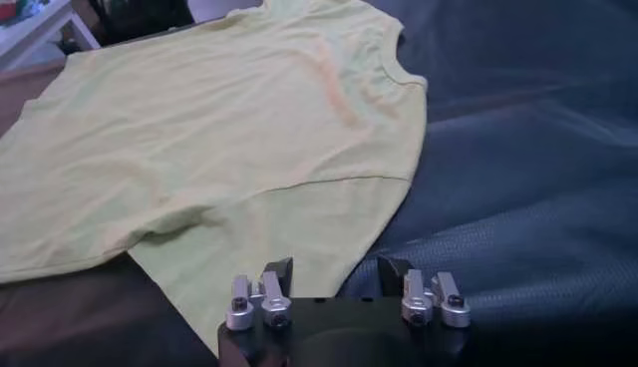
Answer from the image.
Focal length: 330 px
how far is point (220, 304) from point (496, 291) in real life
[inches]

7.3 inches

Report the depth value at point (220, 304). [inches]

Depth: 9.3 inches.

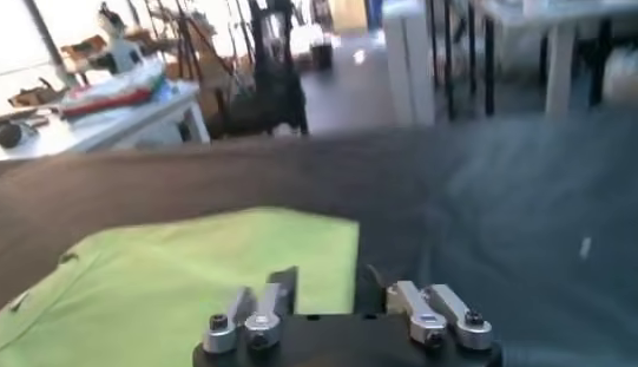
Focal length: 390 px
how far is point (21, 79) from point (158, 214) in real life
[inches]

163.4 inches

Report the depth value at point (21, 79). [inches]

Depth: 138.6 inches.

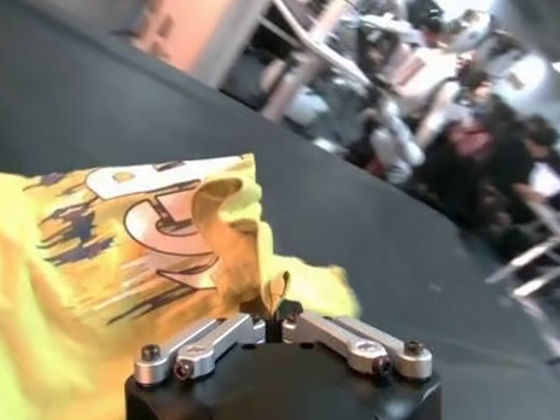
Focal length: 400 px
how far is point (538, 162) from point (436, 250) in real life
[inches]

118.5 inches

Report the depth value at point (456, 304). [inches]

Depth: 26.1 inches.

